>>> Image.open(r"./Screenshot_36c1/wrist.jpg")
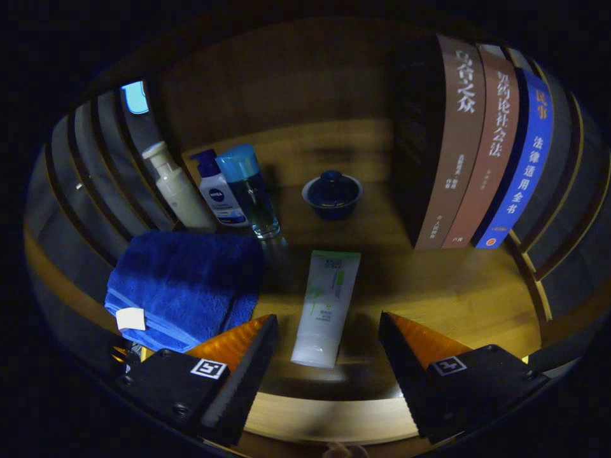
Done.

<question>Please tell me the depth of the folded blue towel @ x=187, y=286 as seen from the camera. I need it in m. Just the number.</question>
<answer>0.16</answer>
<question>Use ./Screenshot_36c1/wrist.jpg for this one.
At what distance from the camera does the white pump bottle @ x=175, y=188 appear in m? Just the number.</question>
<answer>0.23</answer>
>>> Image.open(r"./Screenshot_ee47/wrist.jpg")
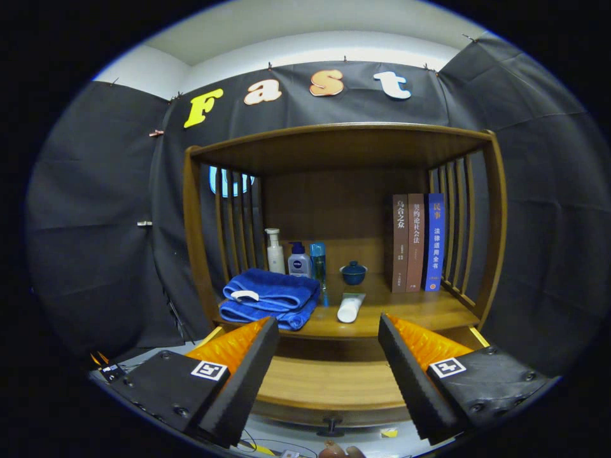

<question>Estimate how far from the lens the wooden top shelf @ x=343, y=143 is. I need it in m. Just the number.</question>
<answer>0.34</answer>
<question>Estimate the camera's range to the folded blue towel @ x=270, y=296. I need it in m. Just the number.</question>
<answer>0.37</answer>
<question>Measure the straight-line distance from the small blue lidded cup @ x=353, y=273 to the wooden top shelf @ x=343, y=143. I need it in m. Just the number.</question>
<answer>0.36</answer>
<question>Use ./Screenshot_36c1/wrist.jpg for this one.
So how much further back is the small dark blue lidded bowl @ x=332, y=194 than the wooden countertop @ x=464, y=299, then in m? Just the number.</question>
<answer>0.09</answer>
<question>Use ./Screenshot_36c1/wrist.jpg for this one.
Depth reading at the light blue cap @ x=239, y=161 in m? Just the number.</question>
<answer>0.18</answer>
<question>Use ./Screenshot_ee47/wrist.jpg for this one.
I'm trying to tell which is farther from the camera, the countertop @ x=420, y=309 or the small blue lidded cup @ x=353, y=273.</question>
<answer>small blue lidded cup</answer>
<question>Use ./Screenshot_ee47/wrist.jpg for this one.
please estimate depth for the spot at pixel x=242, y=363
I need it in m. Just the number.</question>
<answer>0.08</answer>
